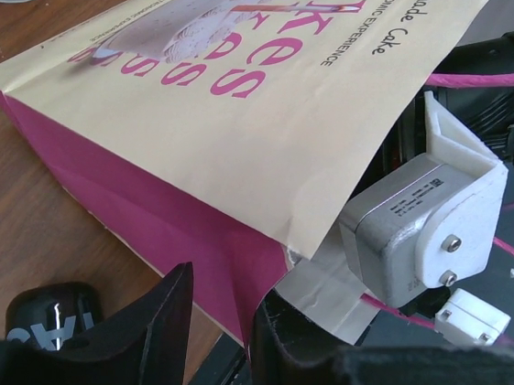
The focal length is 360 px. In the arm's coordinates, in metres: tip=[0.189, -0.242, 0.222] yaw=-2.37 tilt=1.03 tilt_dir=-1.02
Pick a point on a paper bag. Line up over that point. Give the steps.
Paper bag: at (215, 121)
Spot straight below the gripper: (152, 266)
Gap right in the image ≈ -0.011 m (as if seen from straight overhead; perspective puts the point's pixel right of the landing spot)
Gap up in the image ≈ 0.052 m
Image right, in the arm's axes = (cos(yaw), sin(yaw)) = (cos(-2.37), sin(-2.37)) = (-0.717, -0.697)
Image up, in the arm's axes = (-sin(yaw), cos(yaw)) = (0.697, -0.717)
Move = gap right × image right + gap up × image up = -0.011 × (-0.717, -0.697) + 0.052 × (0.697, -0.717) = (0.044, -0.030) m
New position = tip + move = (0.189, -0.242) + (0.044, -0.030) = (0.233, -0.272) m
Distance to move = √(0.044² + (-0.030)²) = 0.053 m
Lined up before the move (within 0.02 m)? 0.053 ≥ 0.02, so no
